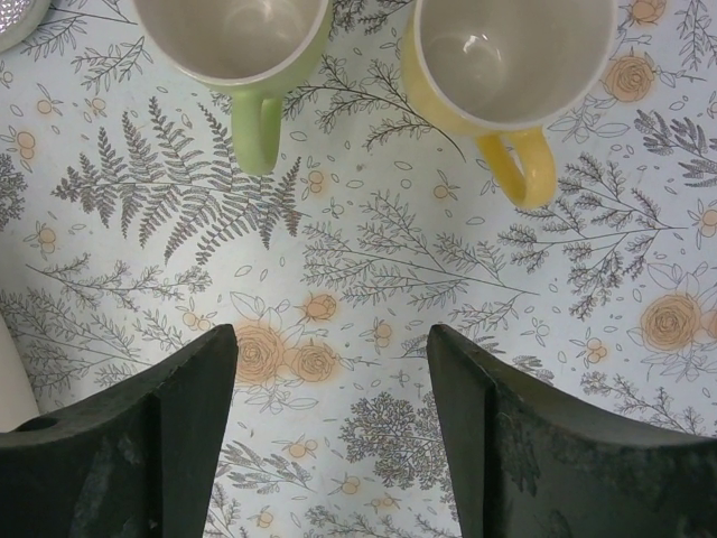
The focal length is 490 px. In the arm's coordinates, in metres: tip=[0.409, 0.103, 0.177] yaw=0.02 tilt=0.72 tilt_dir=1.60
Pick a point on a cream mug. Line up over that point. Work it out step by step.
Cream mug: pixel (505, 58)
Where the gripper would land: (336, 262)
Gap right in the image ~ 0.101 m
Gap up in the image ~ 0.122 m
Image right, in the arm's axes = (cos(yaw), sin(yaw)) = (cos(0.02), sin(0.02)) = (1.000, 0.020)
Image up, in the arm's axes = (-sin(yaw), cos(yaw)) = (-0.020, 1.000)
Move = gap right * image right + gap up * image up = 0.101 * (1.000, 0.020) + 0.122 * (-0.020, 1.000) = (0.099, 0.124) m
New position = tip + move = (0.409, 0.103) + (0.099, 0.124) = (0.508, 0.227) m
Distance to move = sqrt(0.099**2 + 0.124**2) = 0.159 m
Lined up already (within 0.02 m)? 0.159 >= 0.02, so no
